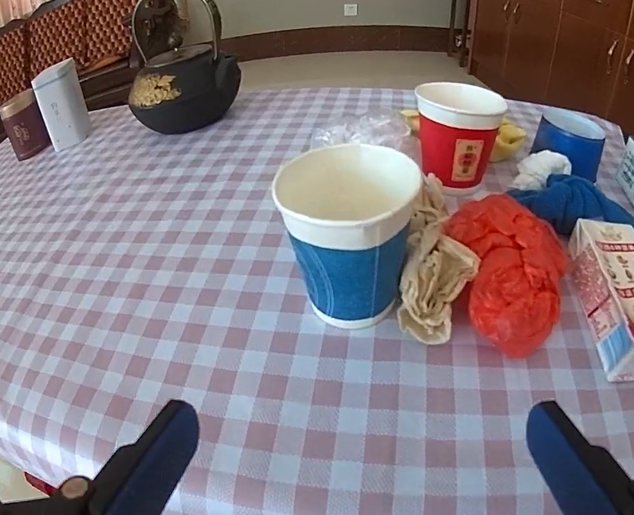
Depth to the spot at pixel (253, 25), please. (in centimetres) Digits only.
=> 223.7
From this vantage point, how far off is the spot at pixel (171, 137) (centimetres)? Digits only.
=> 45.5
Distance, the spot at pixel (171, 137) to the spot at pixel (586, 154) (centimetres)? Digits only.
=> 46.5
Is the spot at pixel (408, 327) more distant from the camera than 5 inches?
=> yes
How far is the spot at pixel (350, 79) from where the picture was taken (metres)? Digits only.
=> 1.927
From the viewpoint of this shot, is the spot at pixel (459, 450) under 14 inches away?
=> yes
